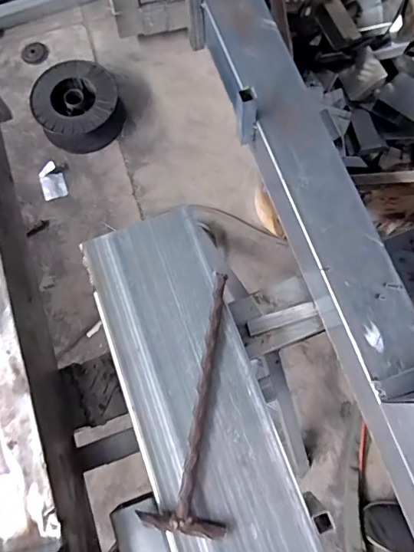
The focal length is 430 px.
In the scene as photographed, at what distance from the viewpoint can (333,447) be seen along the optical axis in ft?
3.664

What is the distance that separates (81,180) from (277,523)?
3.712ft

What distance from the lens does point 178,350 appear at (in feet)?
1.648

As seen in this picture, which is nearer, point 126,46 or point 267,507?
point 267,507

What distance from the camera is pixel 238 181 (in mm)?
1321

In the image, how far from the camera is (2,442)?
0.435 m

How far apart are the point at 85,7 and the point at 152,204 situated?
75.8 cm

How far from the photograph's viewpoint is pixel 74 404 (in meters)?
0.538

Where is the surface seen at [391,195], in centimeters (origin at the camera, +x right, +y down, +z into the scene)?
(29.9, -13.1, 69.9)

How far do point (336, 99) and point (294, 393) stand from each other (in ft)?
2.398

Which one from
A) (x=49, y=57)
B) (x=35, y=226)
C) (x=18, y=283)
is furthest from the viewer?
(x=49, y=57)

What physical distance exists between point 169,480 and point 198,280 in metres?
0.225

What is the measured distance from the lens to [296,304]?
564mm

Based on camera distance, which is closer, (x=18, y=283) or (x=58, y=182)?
(x=18, y=283)

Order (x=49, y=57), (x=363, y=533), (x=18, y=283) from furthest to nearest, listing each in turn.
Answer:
(x=49, y=57) → (x=363, y=533) → (x=18, y=283)

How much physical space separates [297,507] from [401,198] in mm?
511

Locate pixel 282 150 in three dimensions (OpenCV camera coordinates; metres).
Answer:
(0.091, -0.152, 0.520)

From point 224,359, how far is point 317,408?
76.1 cm

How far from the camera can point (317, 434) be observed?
1.135 meters

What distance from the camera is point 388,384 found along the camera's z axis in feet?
1.421

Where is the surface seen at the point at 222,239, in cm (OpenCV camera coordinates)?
(4.6, -10.7, 126.5)

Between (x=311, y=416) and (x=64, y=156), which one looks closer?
(x=311, y=416)

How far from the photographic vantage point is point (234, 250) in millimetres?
1263
